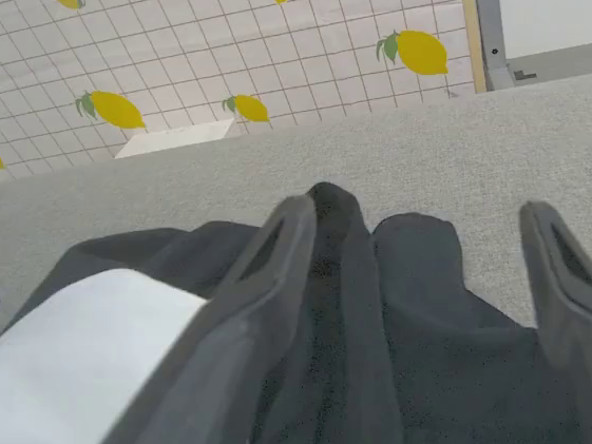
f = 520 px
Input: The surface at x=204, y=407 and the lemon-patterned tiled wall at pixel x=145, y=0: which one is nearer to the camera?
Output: surface at x=204, y=407
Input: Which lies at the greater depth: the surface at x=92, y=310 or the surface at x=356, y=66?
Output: surface at x=356, y=66
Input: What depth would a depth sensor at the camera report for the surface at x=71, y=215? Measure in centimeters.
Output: 42.1
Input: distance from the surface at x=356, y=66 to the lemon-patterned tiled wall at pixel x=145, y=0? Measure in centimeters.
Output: 36.9
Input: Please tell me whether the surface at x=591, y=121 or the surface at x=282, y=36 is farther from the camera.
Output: surface at x=282, y=36
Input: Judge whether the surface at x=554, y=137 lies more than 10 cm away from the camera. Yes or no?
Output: yes
